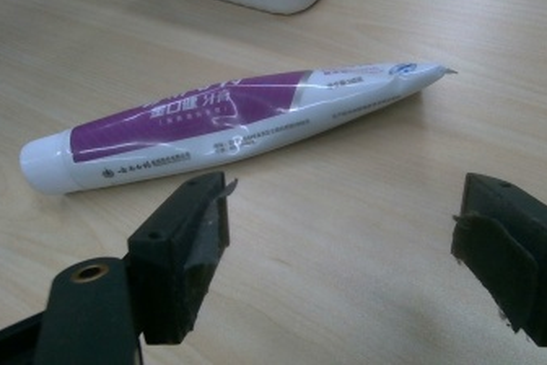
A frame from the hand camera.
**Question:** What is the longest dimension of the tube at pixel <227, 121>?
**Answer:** 18.8 centimetres

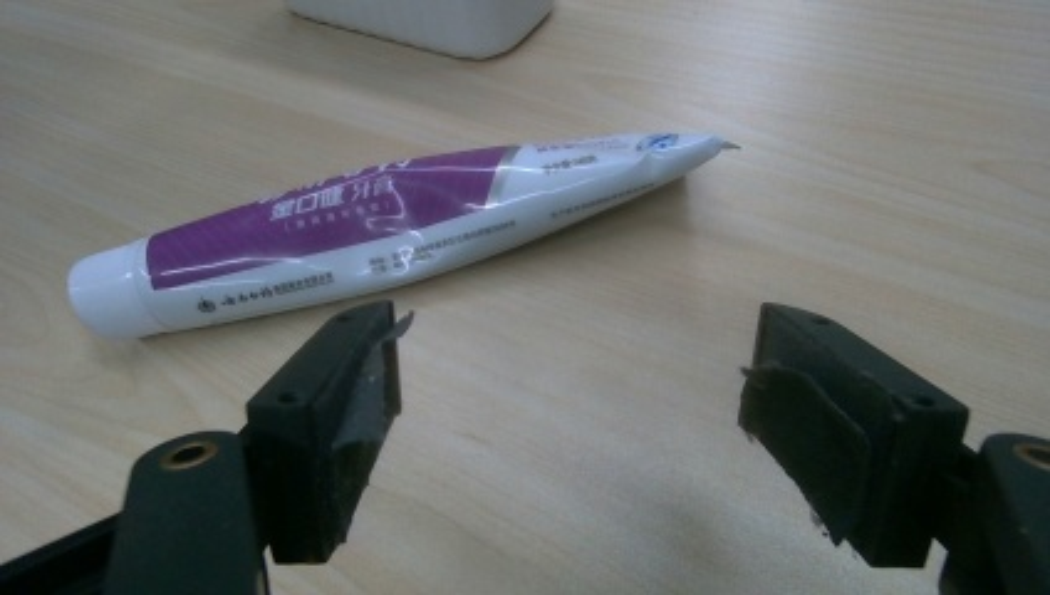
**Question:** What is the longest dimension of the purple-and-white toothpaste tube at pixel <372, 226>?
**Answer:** 18.8 centimetres

